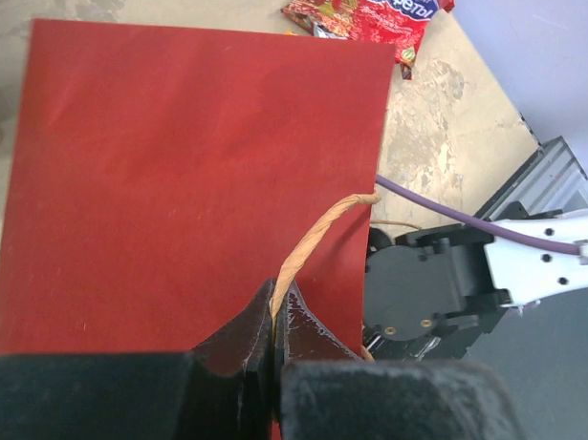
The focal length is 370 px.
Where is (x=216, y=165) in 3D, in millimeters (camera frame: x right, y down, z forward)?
(-42, -30, 204)

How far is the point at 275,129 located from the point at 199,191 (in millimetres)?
53

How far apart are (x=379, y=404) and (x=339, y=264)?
0.483 feet

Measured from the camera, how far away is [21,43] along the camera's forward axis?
40.9 cm

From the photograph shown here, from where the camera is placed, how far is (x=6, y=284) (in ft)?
0.653

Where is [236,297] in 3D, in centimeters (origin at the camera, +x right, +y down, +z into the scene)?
(-2.9, 3.9, 18.6)

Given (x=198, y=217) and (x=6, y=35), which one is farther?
(x=6, y=35)

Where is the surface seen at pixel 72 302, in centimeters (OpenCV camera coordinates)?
(-11.5, 4.3, 19.2)

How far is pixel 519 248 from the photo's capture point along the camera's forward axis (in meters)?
0.246

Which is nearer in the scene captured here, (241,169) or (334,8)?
(241,169)

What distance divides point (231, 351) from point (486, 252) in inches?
9.11

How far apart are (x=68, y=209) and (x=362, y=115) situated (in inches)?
6.67

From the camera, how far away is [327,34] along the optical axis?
0.518 meters

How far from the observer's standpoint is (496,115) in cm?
66.0

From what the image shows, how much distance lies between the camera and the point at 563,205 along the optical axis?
0.666m

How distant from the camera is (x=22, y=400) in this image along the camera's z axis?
0.031 meters

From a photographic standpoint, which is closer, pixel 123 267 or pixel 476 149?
pixel 123 267

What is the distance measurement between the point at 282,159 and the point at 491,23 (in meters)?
0.683

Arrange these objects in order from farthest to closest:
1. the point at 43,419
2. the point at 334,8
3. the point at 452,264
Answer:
1. the point at 334,8
2. the point at 452,264
3. the point at 43,419

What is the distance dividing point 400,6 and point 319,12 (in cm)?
11.4

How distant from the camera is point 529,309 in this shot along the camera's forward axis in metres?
0.586

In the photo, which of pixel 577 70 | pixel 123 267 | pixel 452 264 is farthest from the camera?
pixel 577 70

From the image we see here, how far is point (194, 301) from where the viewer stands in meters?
0.188
